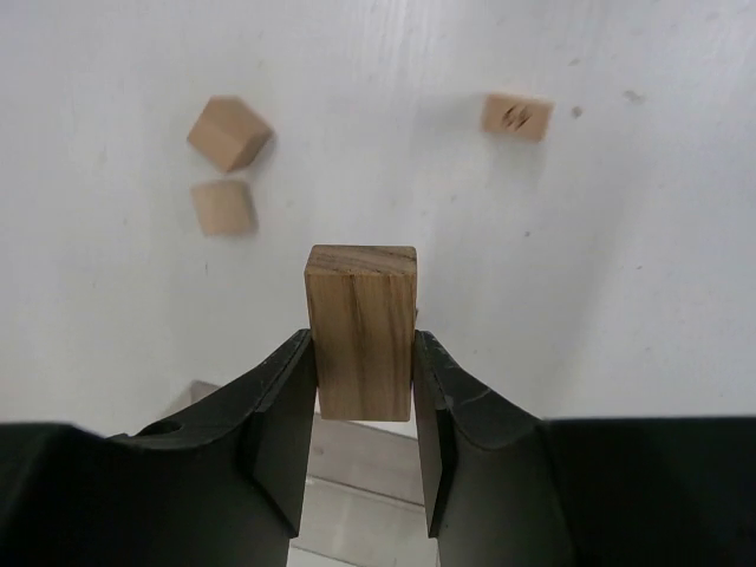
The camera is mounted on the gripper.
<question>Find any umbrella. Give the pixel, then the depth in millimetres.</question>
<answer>No umbrella visible.</answer>
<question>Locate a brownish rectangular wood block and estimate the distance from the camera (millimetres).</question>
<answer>(360,331), 131 mm</answer>
